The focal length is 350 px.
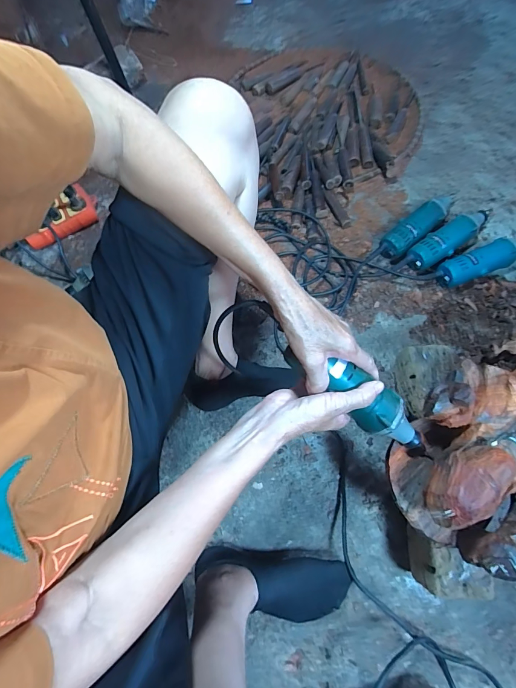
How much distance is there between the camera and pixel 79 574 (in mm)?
278

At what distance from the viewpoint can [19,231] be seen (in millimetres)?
272

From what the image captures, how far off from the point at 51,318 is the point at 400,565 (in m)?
0.580

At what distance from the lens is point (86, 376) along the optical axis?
295mm

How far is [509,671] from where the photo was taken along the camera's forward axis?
0.469 metres

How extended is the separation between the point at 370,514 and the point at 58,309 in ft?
1.747

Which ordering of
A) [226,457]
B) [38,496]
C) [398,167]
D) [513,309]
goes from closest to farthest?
1. [38,496]
2. [226,457]
3. [513,309]
4. [398,167]

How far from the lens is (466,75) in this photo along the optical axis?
3.128 ft

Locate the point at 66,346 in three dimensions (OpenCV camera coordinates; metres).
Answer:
(-0.153, 0.002, 0.277)

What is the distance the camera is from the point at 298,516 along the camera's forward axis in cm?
55.8

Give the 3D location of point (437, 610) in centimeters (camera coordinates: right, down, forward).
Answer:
(26.0, 38.4, 50.3)

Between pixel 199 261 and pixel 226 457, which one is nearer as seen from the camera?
pixel 226 457

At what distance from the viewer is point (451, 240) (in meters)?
0.687

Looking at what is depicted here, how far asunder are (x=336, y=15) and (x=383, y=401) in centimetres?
131.2

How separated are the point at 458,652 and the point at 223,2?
1.688 meters

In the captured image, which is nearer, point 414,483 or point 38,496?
point 38,496

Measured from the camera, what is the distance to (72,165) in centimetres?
24.8

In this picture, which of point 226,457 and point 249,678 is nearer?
point 226,457

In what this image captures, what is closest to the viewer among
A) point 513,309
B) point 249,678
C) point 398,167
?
point 249,678

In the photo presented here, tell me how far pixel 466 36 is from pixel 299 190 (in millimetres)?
808

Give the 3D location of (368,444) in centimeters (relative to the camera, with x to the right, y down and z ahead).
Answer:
(19.0, 17.2, 59.6)

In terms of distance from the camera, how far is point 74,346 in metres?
0.285

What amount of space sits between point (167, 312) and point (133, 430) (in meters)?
0.141
